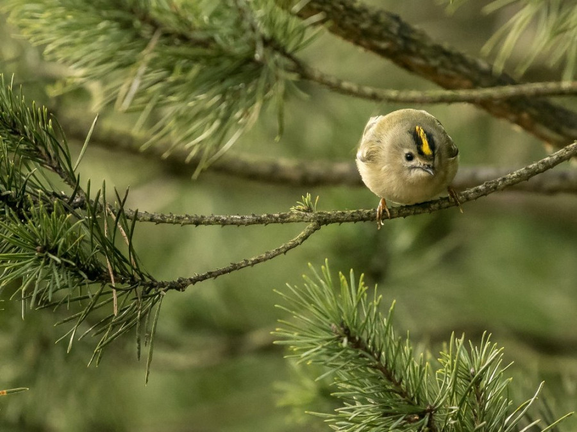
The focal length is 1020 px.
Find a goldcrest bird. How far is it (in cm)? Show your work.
Position in the image: (406, 159)
Edges: (359, 145), (455, 172)
Apparent size = √((455 - 359)² + (172 - 145)²) = 100 px
True size ≈ 6.2 cm
Distance = focal length × true size / apparent size = 1020 × 6.2 / 100 = 63.2 cm
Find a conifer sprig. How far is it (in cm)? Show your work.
Position in the image: (394, 366)
Edges: (281, 307), (546, 428)
Apparent size = √((546 - 281)² + (428 - 307)²) = 291 px
True size ≈ 12.7 cm
Distance = focal length × true size / apparent size = 1020 × 12.7 / 291 = 44.5 cm
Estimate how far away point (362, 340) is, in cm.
43.6
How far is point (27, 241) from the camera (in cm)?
40.8
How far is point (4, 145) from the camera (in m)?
0.423
